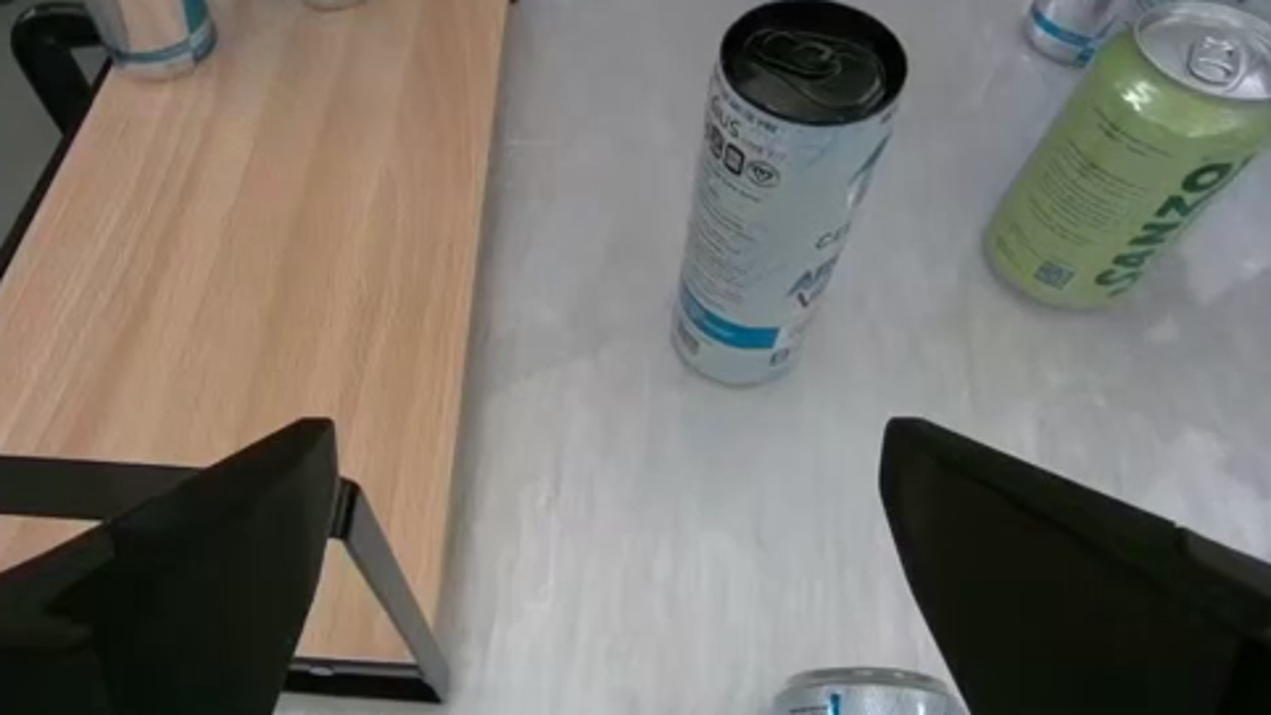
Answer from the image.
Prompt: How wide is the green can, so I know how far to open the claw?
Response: Probably around 6.2 centimetres.

